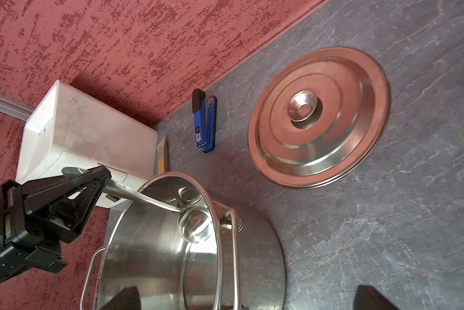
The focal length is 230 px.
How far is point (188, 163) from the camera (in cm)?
61.3
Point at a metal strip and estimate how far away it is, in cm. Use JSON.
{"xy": [18, 108], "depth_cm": 70.2}
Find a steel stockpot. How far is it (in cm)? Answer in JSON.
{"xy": [200, 260], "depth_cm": 47.1}
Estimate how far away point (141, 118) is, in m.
0.810
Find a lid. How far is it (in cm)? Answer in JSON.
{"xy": [321, 108], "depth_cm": 39.5}
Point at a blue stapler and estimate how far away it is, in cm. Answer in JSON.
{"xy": [205, 104], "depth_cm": 58.6}
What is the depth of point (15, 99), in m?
0.691
